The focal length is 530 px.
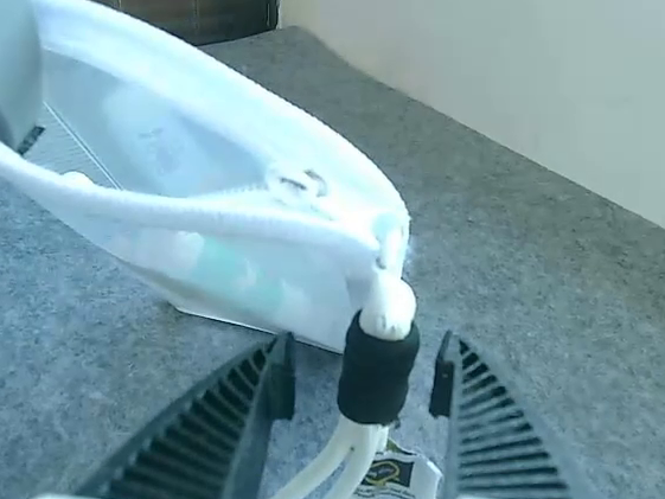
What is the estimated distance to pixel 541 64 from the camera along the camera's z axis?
0.44 m

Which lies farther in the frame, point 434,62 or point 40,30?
point 434,62

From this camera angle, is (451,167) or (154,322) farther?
(451,167)

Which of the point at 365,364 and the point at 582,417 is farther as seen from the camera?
the point at 582,417

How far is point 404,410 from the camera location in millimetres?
270

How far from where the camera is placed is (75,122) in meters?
0.15

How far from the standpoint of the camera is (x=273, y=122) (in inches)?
4.52

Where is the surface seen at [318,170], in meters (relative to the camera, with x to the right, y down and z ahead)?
(-0.003, -0.017, 0.115)

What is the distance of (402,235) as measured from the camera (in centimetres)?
11.5

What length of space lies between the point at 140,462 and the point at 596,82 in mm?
434

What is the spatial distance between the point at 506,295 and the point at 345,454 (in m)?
0.22

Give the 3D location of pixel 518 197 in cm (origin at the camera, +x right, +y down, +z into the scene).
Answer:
(14.9, -4.2, 42.8)

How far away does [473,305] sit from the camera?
33.0cm

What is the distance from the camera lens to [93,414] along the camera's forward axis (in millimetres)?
256

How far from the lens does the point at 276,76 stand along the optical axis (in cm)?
58.7

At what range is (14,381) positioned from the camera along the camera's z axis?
0.27 metres

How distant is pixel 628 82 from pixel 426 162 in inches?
6.31

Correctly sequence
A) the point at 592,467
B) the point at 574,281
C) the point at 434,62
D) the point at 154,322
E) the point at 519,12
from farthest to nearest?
1. the point at 434,62
2. the point at 519,12
3. the point at 574,281
4. the point at 154,322
5. the point at 592,467

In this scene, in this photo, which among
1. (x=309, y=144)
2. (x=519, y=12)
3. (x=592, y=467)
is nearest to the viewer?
(x=309, y=144)

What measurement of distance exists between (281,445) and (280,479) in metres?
0.02

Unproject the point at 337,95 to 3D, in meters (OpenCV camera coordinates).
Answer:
(0.005, -0.161, 0.558)

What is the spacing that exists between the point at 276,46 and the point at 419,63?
202 mm

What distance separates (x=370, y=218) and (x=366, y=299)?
1.8 centimetres
